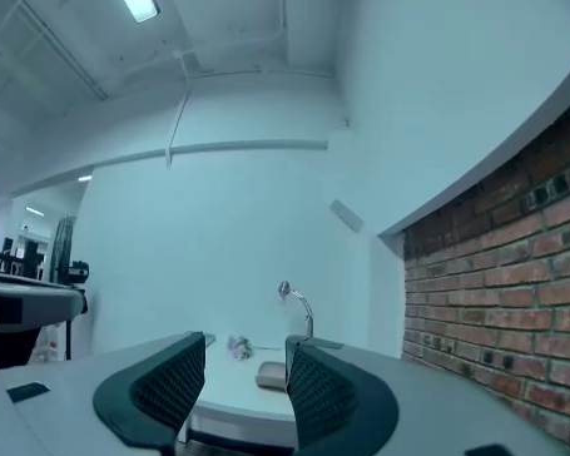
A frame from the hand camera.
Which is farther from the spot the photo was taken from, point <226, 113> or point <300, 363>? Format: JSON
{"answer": "point <226, 113>"}
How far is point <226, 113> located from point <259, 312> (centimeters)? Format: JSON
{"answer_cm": 157.1}
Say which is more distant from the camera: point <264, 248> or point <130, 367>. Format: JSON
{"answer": "point <264, 248>"}
